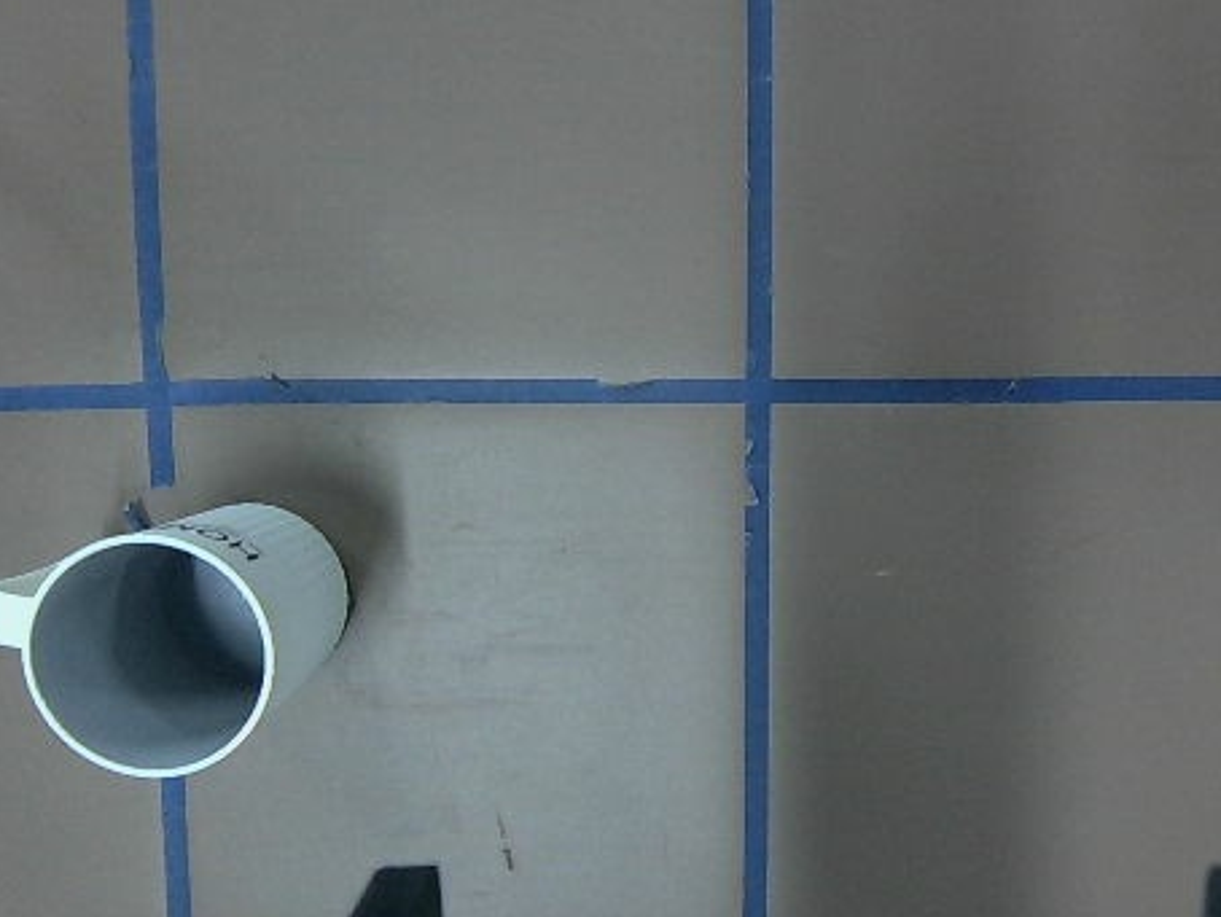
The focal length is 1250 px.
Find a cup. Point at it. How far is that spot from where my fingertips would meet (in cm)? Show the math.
Where the fingertips would meet: at (813, 898), depth: about 16.0 cm
Cup: at (168, 633), depth: about 50.3 cm
Ahead = object depth - fingertip depth = 50.3 - 16.0 = 34.3 cm
Right of the fingertips: about -23.4 cm
Down from the fingertips: about 1.6 cm
Total distance = sqrt(ahead^2 + right^2 + down^2) = sqrt(34.3^2 + (-23.4)^2 + 1.6^2) = 41.6 cm
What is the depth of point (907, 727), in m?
0.513
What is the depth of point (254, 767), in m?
0.517
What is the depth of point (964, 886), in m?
0.519
